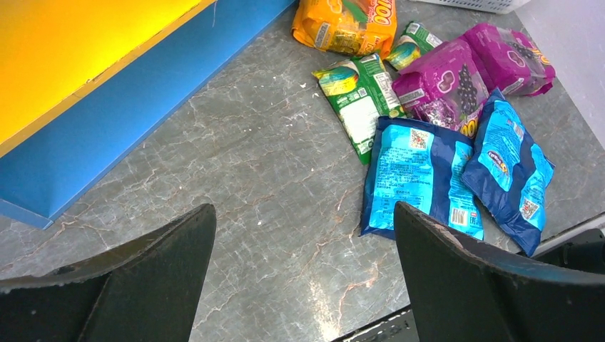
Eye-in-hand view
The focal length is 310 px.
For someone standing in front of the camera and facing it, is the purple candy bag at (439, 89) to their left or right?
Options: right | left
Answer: left
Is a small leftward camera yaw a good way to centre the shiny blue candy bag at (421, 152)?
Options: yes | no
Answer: no
